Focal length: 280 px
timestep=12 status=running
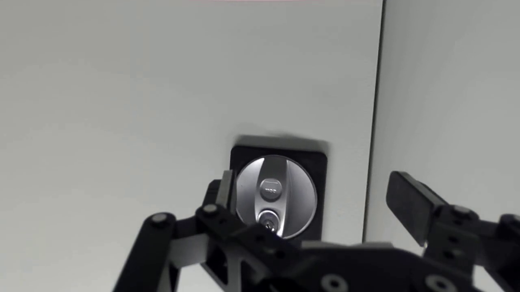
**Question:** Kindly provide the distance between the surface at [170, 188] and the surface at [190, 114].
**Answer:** Roughly 8.3 cm.

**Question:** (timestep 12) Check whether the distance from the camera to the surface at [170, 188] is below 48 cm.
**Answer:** Yes

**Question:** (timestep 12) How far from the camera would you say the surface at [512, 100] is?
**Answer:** Depth: 23.1 cm.

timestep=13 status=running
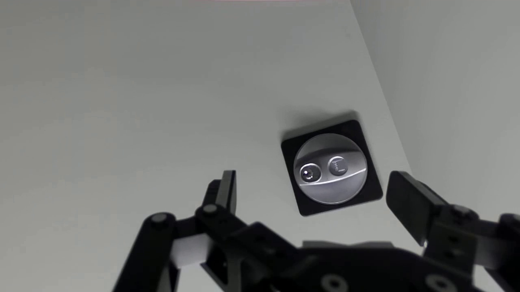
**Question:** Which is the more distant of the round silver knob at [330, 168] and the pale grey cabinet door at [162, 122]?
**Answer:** I'd go with the pale grey cabinet door.

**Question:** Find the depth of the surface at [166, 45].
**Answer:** It's roughly 33.3 cm from the lens.

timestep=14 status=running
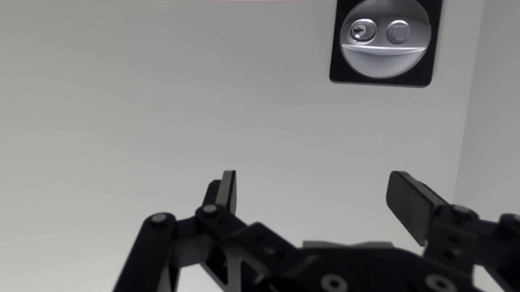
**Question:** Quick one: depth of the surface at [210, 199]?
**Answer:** Maybe 12.7 cm.

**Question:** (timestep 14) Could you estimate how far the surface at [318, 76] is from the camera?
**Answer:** 29.1 cm, roughly.

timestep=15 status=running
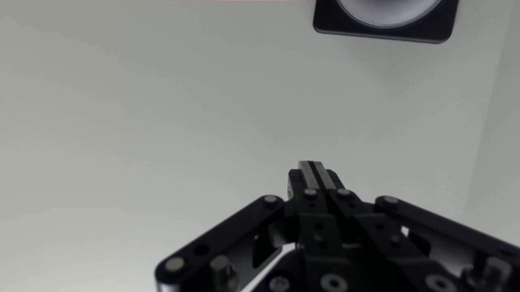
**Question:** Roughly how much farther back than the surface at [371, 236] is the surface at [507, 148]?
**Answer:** The gap is 14.7 cm.

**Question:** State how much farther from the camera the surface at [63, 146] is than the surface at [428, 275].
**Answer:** Approximately 22.0 cm.

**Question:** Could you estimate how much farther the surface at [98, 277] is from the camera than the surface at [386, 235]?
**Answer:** Around 23.2 cm, I think.

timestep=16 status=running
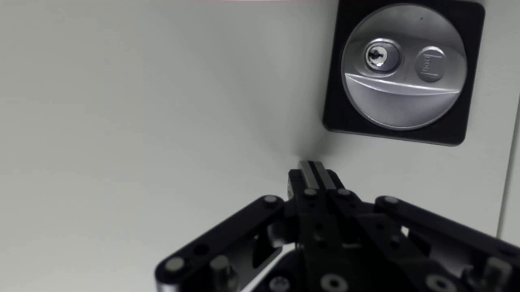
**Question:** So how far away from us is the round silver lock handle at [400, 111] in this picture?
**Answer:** Looks like 17.2 cm.

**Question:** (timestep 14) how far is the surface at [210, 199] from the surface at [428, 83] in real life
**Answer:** roughly 25.8 cm

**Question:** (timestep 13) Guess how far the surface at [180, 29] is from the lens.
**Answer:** The depth is 33.1 cm.

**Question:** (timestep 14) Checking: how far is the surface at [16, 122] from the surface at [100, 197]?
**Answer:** Roughly 13.2 cm.

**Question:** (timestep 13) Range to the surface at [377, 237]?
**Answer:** Approximately 31.6 cm.

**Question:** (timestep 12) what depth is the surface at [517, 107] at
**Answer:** Roughly 23.0 cm.

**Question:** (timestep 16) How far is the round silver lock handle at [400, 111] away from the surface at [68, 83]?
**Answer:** About 21.1 cm.

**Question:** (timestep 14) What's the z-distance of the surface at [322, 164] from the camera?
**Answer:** Close to 30.7 cm.

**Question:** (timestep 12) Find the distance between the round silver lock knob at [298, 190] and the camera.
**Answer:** 24.8 cm or so.

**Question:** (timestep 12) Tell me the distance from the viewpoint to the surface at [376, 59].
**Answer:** 23.9 cm, roughly.

